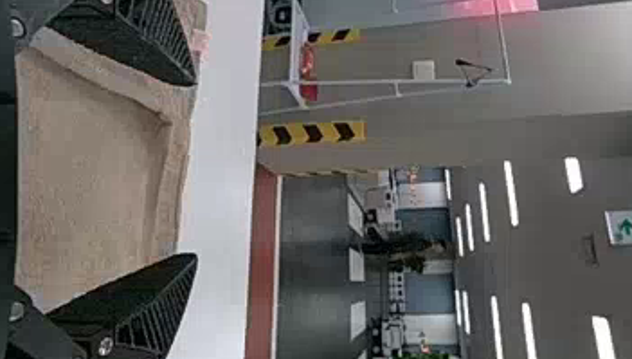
<question>The spot at (x=305, y=65) and the spot at (x=398, y=332): which one is nearer to the camera?</question>
<answer>It looks like the spot at (x=305, y=65) is nearer.</answer>
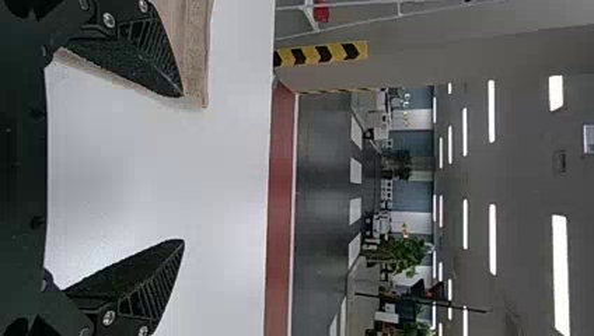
<question>The spot at (x=577, y=56) and the spot at (x=561, y=198): which one is nearer to the camera?</question>
<answer>It looks like the spot at (x=577, y=56) is nearer.</answer>
